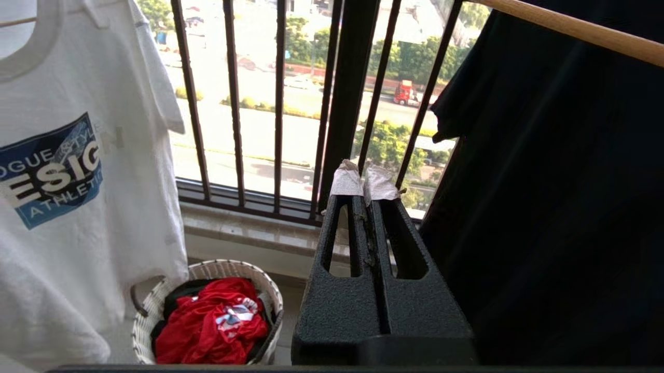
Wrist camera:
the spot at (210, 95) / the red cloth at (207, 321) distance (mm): 721
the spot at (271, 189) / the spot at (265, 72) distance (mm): 497
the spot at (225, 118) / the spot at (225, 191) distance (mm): 336
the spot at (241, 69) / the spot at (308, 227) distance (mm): 641
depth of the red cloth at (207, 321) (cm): 78.9
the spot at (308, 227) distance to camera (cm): 136.0
